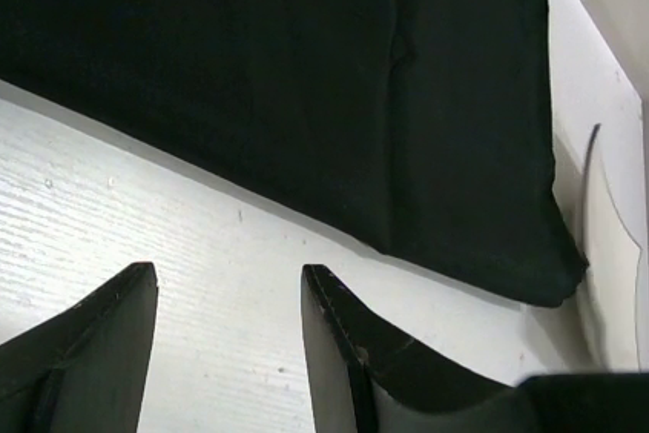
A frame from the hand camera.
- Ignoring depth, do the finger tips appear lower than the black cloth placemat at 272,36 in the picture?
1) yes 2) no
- 1
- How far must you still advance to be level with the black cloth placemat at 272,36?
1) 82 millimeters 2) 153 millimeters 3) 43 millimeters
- 2
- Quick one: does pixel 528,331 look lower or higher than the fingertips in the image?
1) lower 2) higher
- 1
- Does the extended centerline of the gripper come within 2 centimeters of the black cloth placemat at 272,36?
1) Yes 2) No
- 2
